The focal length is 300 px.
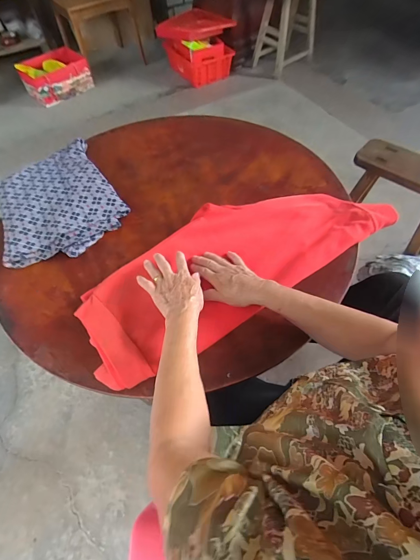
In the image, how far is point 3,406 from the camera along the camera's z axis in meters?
1.025

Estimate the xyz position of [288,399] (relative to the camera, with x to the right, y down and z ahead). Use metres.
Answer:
(0.088, 0.134, 0.333)

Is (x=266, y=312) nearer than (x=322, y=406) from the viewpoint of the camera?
No

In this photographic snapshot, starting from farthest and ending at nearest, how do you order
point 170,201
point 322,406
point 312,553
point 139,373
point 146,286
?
1. point 170,201
2. point 146,286
3. point 139,373
4. point 322,406
5. point 312,553

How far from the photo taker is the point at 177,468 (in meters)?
0.271

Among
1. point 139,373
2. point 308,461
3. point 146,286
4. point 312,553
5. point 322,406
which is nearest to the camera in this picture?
point 312,553

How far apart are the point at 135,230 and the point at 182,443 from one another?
48.2 centimetres

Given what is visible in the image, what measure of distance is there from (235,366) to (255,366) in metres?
0.035

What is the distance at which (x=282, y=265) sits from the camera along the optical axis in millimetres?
587

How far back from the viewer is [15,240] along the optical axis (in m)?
0.642

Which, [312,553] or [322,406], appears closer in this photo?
[312,553]

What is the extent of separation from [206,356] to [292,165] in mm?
540

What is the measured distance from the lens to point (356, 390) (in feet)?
0.925

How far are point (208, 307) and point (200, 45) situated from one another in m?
2.306

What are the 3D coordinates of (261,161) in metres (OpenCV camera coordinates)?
(0.135, -0.314, 0.784)

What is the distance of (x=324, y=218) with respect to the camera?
639 millimetres

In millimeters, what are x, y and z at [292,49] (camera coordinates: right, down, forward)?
(560, -1569, 2014)

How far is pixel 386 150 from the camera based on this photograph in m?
1.000

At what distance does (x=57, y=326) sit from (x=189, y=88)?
89.30 inches

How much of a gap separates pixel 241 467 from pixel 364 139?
6.845 ft

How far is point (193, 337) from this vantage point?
0.430 meters

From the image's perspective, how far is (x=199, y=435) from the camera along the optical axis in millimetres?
323

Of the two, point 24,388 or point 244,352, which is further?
point 24,388
